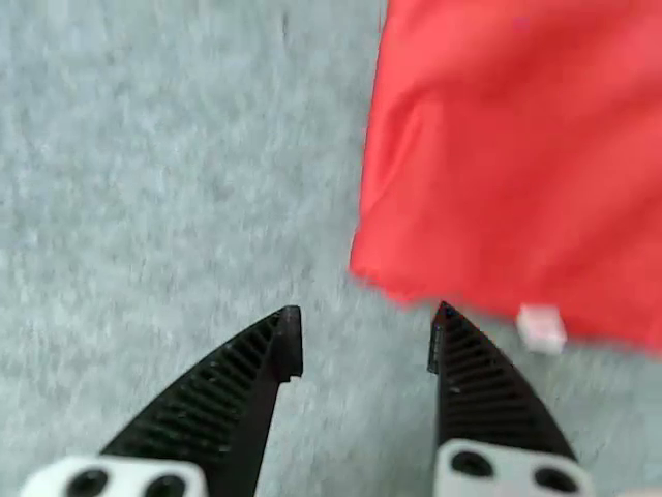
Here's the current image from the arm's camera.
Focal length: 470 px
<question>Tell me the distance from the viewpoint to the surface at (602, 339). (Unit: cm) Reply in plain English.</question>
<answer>It's roughly 22.9 cm from the lens.</answer>
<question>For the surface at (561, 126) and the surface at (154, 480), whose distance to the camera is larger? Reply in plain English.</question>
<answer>I'd go with the surface at (561, 126).</answer>
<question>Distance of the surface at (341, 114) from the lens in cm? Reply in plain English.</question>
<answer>It's about 21.5 cm away.</answer>
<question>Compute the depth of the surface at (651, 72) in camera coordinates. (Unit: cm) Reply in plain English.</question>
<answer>Roughly 20.1 cm from the viewpoint.</answer>
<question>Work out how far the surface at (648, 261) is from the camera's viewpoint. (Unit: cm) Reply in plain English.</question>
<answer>That's 21.5 cm.</answer>
